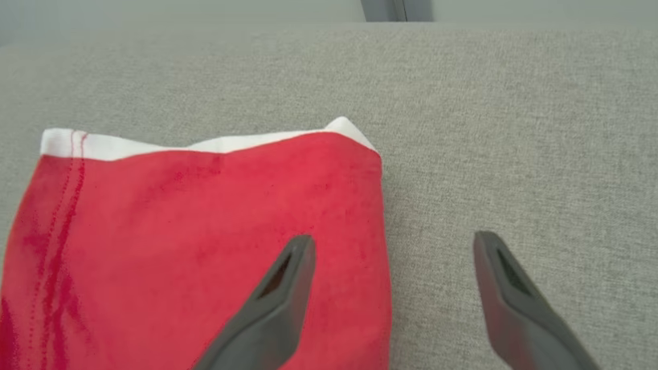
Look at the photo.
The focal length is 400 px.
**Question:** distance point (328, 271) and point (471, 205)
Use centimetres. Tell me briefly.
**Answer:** Roughly 8.7 cm in a straight line.

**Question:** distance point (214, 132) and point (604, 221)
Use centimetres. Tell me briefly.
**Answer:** Roughly 23.7 cm in a straight line.

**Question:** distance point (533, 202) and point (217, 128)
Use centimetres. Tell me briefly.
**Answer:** Roughly 20.5 cm in a straight line.

